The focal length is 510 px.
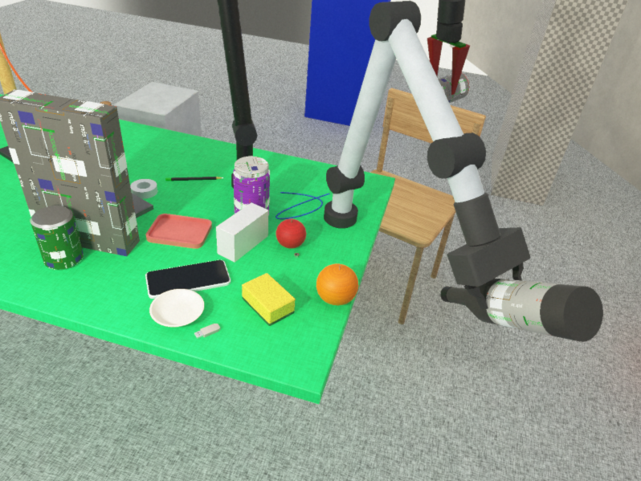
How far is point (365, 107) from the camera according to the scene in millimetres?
987

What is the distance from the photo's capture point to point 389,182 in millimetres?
1385

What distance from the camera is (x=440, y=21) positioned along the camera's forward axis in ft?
3.815

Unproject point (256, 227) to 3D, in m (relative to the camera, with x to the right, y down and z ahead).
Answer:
(-0.137, -0.028, 1.091)

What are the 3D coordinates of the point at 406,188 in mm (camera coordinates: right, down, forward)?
(387, -234, 2271)

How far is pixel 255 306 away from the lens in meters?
0.948

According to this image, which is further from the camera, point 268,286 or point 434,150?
point 268,286

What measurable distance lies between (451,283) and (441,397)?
684mm

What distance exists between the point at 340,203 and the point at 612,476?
56.42 inches

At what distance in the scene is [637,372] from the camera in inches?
83.73

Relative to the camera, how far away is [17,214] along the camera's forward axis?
44.95 inches

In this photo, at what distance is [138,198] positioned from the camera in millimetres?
1201

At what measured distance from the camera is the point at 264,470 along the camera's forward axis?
1.662 metres

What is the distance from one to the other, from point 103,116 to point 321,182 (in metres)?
0.613

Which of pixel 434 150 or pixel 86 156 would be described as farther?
pixel 86 156

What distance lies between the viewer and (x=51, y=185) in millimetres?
982

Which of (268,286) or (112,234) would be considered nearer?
(268,286)

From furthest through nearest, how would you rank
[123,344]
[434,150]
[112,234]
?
[112,234] > [123,344] > [434,150]

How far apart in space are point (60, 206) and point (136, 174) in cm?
34.0

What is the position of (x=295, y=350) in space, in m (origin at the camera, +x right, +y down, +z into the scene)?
(-0.044, 0.194, 0.894)

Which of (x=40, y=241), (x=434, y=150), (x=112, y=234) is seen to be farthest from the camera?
(x=112, y=234)

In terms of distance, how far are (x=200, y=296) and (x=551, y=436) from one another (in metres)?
1.522

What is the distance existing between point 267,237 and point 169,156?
1.474ft
